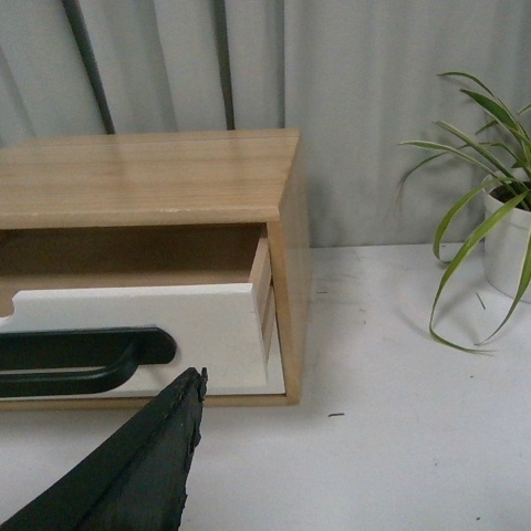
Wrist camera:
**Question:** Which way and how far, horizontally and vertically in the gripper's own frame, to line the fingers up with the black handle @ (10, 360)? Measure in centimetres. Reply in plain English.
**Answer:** The in-plane displacement from the gripper axis to the black handle @ (10, 360) amounts to 20.7 cm to the left and 11.5 cm down.

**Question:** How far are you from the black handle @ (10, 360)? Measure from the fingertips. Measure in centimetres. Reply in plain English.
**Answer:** Right now, the black handle @ (10, 360) is 27.1 cm from the gripper tips.

